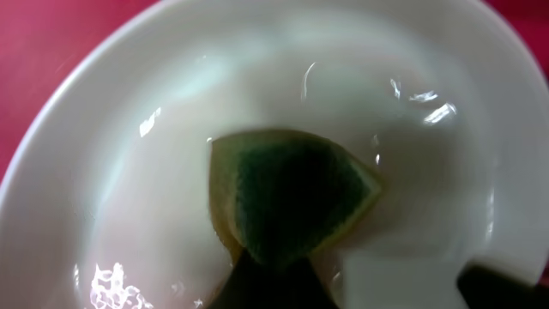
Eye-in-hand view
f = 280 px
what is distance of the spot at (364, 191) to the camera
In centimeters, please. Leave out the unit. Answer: 10.6
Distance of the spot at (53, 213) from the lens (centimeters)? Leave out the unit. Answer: 8.3
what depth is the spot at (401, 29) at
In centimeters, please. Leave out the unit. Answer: 9.6
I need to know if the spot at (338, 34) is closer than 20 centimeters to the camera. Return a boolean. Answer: true
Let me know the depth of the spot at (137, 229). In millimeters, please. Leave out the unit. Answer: 92
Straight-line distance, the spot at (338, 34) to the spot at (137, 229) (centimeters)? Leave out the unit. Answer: 9.1
